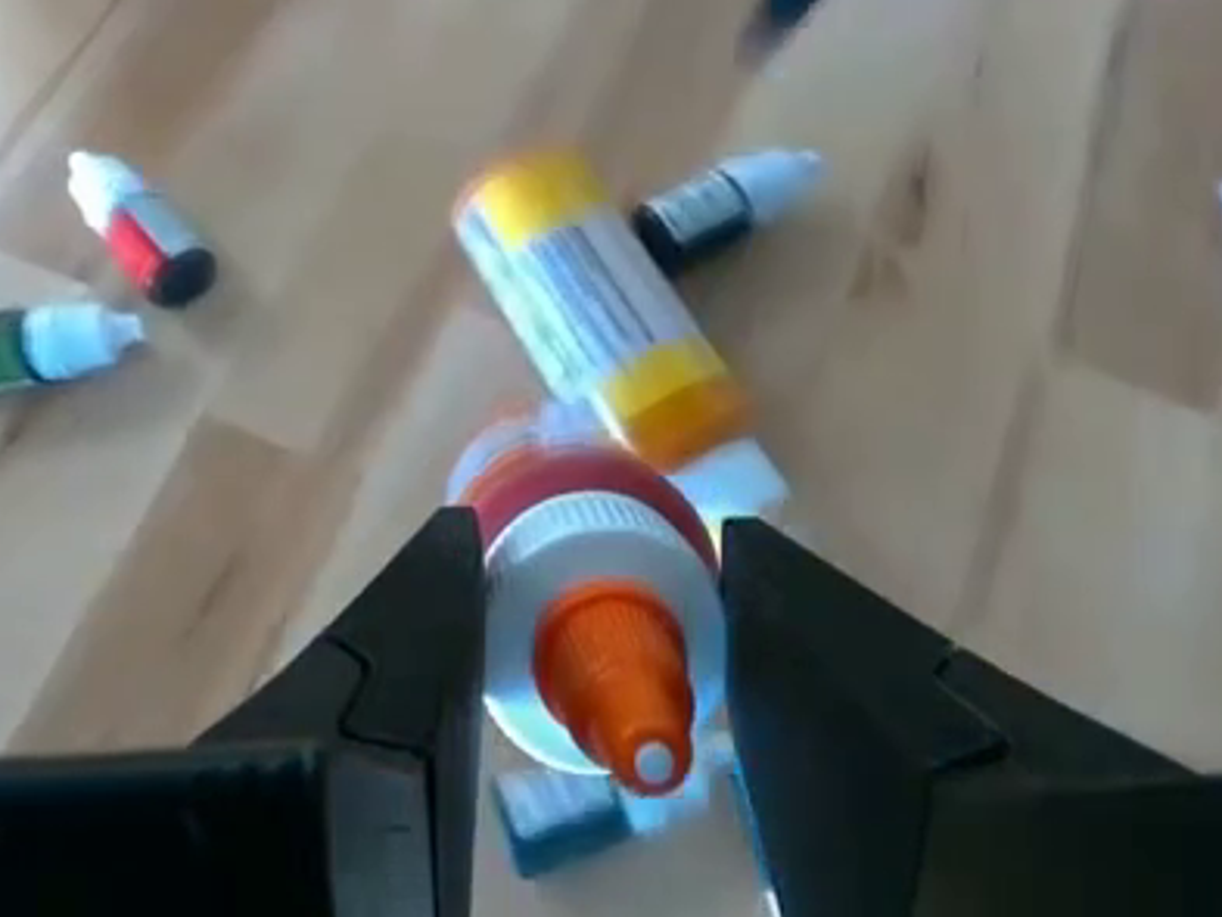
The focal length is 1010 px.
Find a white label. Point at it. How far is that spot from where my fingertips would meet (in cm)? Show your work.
Where the fingertips would meet: at (634, 573), depth ≈ 11.0 cm
White label: at (579, 290), depth ≈ 21.4 cm
Forward = object depth - fingertip depth = 21.4 - 11.0 = 10.4 cm
Right of the fingertips ≈ -0.2 cm
Down from the fingertips ≈ -4.2 cm
Straight-line distance = √(forward² + right² + down²) = √(10.4² + (-0.2)² + (-4.2)²) = 11.2 cm
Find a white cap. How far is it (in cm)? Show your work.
Pixel: (82, 337)
Edges: (22, 346), (143, 334)
Span in the image = √((143 - 22)² + (346 - 334)²) = 122 px
Real span ≈ 2.7 cm
Depth = focal length · real span / span in the image = 1010 · 2.7 / 122 = 22.4 cm
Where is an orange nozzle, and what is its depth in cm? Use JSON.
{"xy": [614, 685], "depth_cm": 8.8}
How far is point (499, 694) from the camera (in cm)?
7.5
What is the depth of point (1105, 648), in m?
0.216
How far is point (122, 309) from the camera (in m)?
0.253
